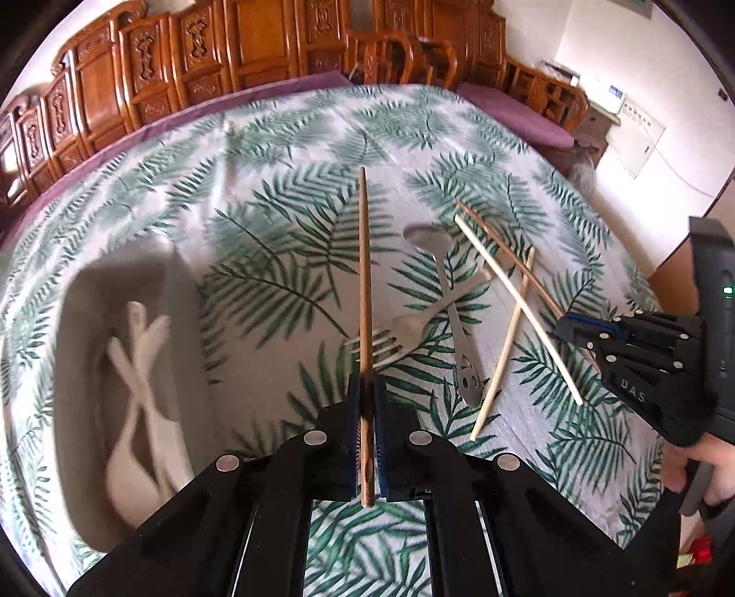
farther one between the round table at x=285, y=151 and the point at x=301, y=331	The round table at x=285, y=151
camera-to-point at x=296, y=336 distance	18.5cm
sensor-to-point at x=537, y=239 distance	25.4cm
range to the point at x=222, y=224	23.1cm
the point at x=539, y=345/the point at x=393, y=224 farther from lens	The point at x=393, y=224
